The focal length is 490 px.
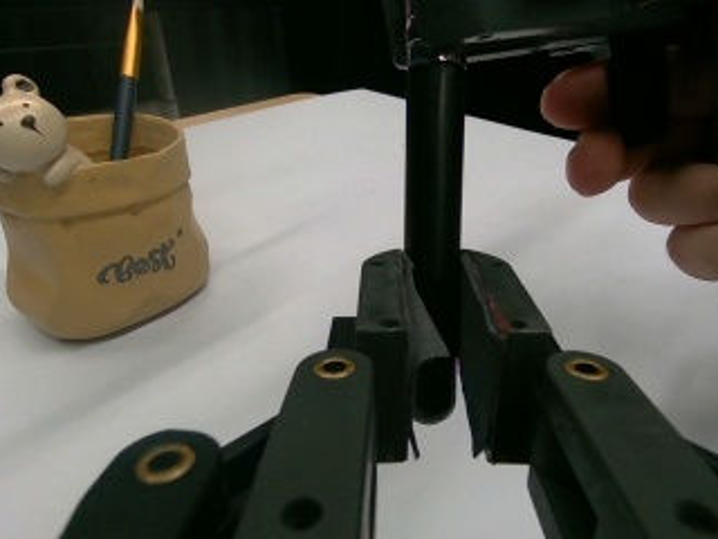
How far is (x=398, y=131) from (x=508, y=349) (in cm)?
42.9

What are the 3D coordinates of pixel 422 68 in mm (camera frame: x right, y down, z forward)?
(11, -35, 85)

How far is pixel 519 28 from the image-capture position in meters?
0.089

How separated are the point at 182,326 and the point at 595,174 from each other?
0.604ft

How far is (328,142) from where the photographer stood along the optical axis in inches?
17.52

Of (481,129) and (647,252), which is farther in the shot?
(481,129)

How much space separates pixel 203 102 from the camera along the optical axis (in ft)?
6.042

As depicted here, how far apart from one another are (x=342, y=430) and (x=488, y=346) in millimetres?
30

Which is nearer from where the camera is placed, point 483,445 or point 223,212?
point 483,445

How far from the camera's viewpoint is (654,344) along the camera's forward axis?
0.218m

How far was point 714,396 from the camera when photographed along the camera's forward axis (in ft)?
0.629

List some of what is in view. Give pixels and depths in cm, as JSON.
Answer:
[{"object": "makeup brush", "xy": [436, 214], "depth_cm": 8.7}]

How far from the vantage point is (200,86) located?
71.65 inches

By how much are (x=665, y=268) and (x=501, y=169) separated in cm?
16.0

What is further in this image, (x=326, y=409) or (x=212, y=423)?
(x=212, y=423)

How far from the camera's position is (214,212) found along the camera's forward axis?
328mm

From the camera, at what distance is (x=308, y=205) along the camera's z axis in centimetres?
33.6

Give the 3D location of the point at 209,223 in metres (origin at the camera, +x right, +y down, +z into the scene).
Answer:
(-0.094, -0.029, 0.314)
